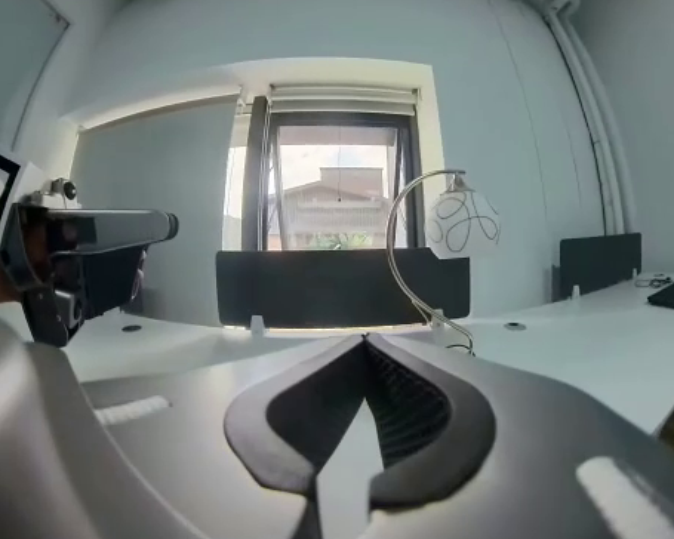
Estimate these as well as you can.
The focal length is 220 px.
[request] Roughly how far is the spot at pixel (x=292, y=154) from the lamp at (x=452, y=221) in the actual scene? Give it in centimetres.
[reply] It's about 92.8 centimetres.
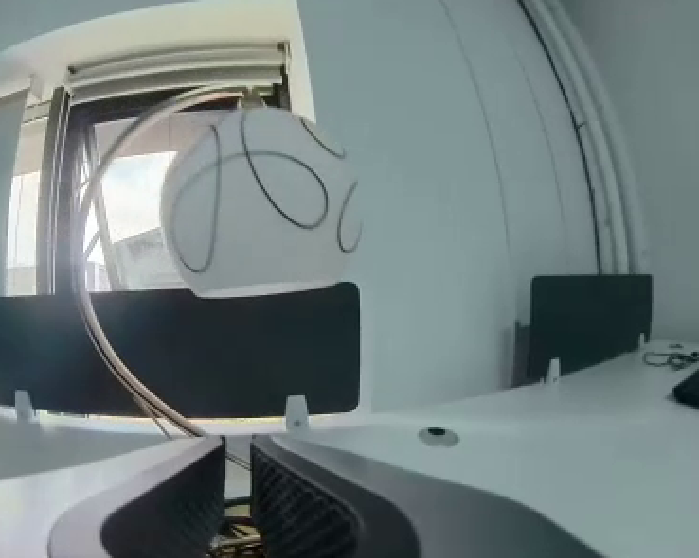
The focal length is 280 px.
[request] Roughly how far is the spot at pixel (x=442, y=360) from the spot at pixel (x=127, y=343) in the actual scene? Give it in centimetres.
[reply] It's about 66.3 centimetres.
